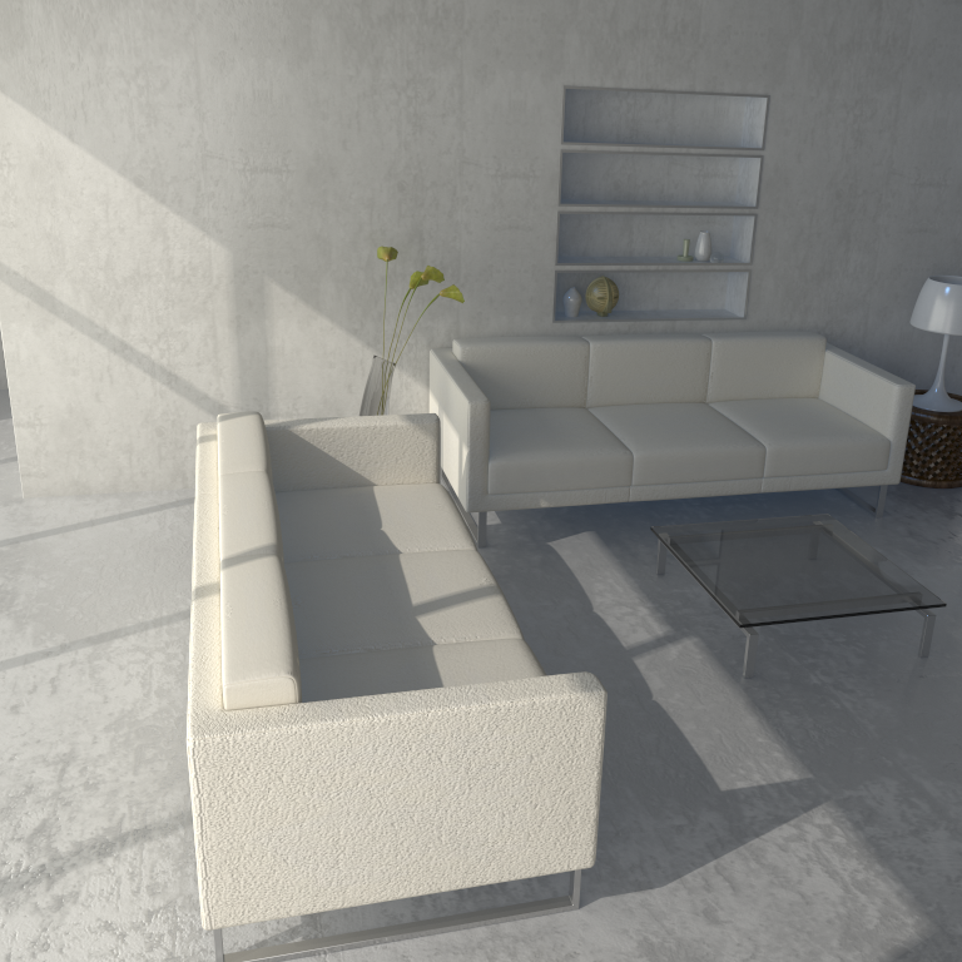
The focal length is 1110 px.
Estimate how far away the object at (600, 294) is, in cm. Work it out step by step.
Edge pixels: (603, 276), (603, 317)
True span ≈ 18.4 cm
Apparent span = 317 - 276 = 41 px
Depth = focal length × true span / apparent span = 1110 × 18.4 / 41 = 498.1 cm
